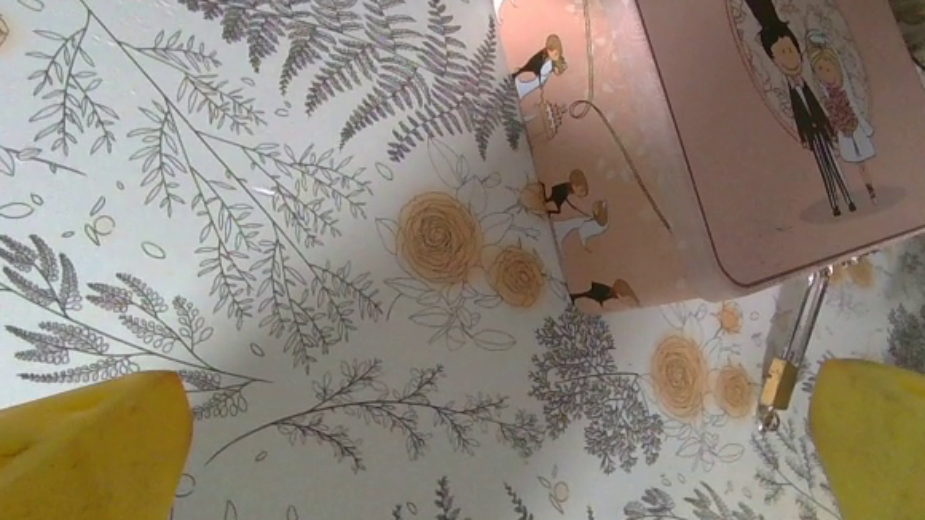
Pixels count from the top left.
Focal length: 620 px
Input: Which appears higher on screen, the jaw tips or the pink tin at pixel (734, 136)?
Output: the pink tin at pixel (734, 136)
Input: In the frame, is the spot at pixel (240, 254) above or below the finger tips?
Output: above
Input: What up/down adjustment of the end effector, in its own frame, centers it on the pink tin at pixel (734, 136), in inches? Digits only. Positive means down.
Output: 1.0
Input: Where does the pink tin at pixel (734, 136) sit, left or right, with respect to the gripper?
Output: right
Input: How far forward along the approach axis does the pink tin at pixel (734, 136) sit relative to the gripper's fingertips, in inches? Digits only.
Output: 6.4
